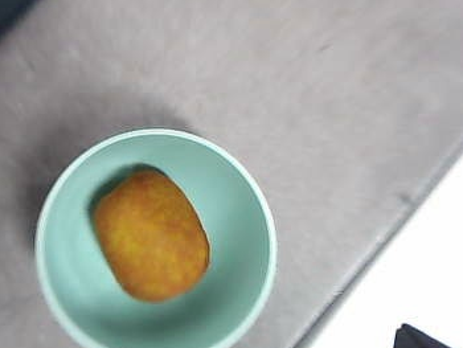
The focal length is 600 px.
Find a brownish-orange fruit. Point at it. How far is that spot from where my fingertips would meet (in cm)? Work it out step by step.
Where the fingertips would meet: pixel (178, 343), depth ~ 12.3 cm
Brownish-orange fruit: pixel (154, 241), depth ~ 31.3 cm
Forward = object depth - fingertip depth = 31.3 - 12.3 = 19.0 cm
Right of the fingertips ~ -1.1 cm
Down from the fingertips ~ -0.8 cm
Total distance = sqrt(forward**2 + right**2 + down**2) = sqrt(19.0**2 + (-1.1)**2 + (-0.8)**2) = 19.0 cm
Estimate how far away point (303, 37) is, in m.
0.379
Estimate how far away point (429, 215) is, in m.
0.374
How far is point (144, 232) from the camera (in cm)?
31.3
